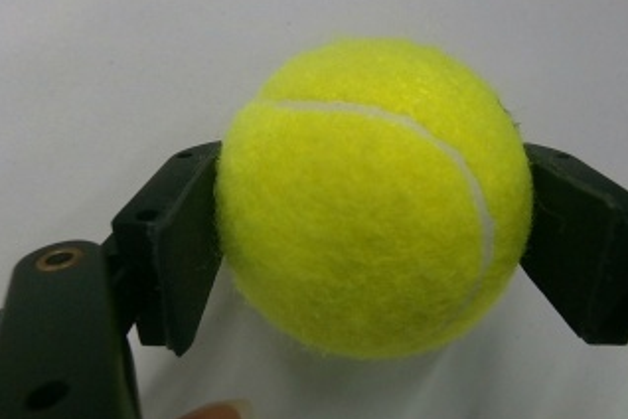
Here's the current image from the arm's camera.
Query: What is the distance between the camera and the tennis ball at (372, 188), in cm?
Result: The camera is 7.6 cm from the tennis ball at (372, 188).
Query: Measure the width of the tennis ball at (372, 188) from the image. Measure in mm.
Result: Roughly 65 mm.
